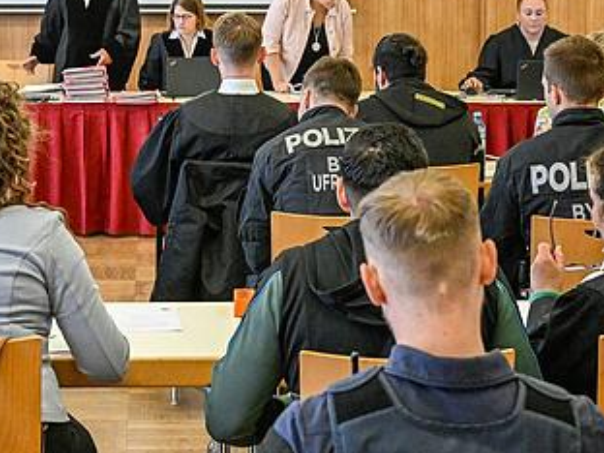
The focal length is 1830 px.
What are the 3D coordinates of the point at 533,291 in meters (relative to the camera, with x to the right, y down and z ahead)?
(0.50, 0.14, 4.07)

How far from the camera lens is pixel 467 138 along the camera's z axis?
21.6 feet

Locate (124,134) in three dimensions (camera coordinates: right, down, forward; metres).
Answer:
(-0.88, -0.46, 9.07)

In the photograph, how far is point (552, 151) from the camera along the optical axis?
5.43 metres

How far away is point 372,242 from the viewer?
8.05ft

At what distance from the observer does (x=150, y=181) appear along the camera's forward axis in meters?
6.61

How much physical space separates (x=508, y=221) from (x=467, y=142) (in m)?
1.11

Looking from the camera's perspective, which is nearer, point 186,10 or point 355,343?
point 355,343

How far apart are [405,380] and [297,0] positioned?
7589 millimetres

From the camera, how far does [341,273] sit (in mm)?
3406

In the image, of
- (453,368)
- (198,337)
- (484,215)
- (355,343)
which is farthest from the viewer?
(484,215)

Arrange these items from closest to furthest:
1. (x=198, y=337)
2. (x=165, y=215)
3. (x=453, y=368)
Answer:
(x=453, y=368)
(x=198, y=337)
(x=165, y=215)

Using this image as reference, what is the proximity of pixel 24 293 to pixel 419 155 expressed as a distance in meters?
0.83

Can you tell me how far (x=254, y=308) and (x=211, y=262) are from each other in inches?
116

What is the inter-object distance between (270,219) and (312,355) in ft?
7.89

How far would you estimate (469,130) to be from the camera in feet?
21.7

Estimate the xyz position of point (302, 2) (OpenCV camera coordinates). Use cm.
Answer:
(1, -119, 982)

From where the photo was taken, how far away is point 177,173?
6.53m

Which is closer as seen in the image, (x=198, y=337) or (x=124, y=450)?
(x=198, y=337)

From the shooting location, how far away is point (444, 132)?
21.6ft

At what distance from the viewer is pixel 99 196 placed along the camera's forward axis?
30.3ft

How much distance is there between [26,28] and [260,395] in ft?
27.1

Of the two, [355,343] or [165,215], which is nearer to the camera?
[355,343]
